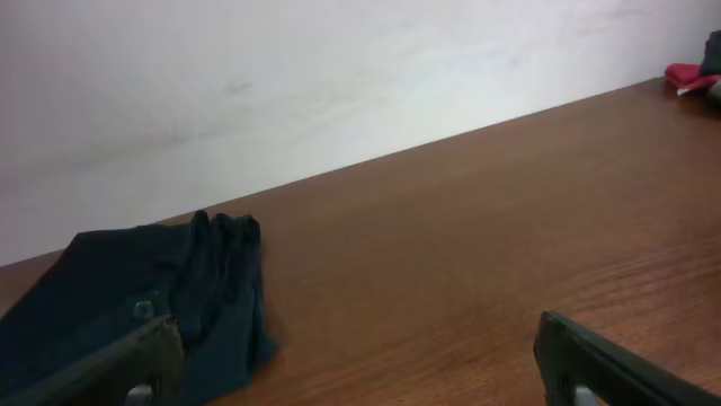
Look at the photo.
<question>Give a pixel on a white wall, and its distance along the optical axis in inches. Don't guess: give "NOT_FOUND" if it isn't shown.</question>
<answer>337,68, 22 in</answer>
